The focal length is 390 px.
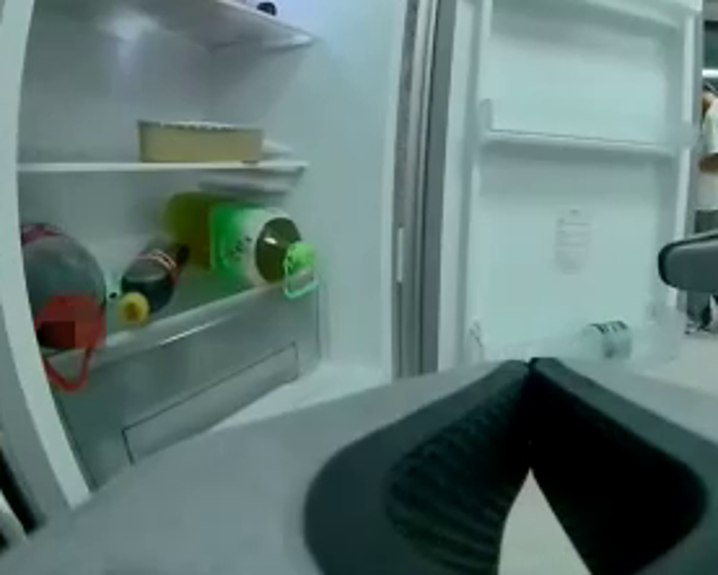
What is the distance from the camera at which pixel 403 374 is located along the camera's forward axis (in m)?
0.644

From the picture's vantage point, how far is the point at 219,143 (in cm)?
50.3

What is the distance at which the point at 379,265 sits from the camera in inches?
23.43

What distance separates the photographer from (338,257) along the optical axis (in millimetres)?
633

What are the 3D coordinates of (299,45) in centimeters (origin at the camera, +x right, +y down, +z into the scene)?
(-12.0, -36.8, 57.6)

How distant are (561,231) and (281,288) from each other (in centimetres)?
41.5

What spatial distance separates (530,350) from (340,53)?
0.536 metres

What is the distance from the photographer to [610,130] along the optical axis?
0.450 metres

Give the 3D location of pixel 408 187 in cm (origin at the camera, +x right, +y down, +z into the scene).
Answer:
(6.2, -13.3, 52.8)

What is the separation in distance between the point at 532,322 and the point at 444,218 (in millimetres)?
223

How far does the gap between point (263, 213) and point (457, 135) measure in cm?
29.5

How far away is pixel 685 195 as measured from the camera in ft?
1.522

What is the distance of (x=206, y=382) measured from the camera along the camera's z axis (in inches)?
20.56

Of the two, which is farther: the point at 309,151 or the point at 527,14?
the point at 309,151

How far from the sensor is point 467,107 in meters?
0.457

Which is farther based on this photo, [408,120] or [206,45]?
[206,45]

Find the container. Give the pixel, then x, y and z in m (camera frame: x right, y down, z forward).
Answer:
(203, 141), at (-0.203, -0.169, 0.495)

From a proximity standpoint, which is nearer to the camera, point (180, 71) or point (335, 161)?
point (335, 161)
